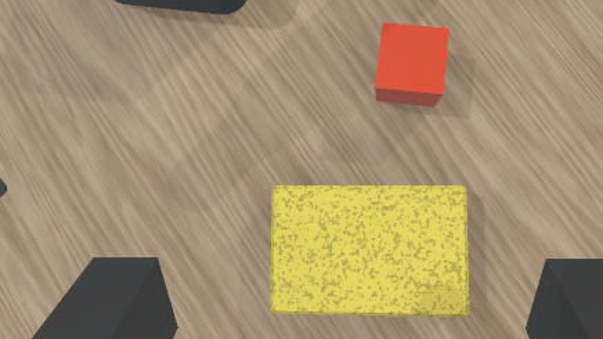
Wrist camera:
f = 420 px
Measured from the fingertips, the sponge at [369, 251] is 12.5 centimeters away.
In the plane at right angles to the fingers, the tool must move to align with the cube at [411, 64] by 2.9 centimeters to the right and 0.4 centimeters up.
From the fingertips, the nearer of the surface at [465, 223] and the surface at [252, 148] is the surface at [465, 223].
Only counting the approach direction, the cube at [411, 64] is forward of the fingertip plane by 14.1 centimeters.
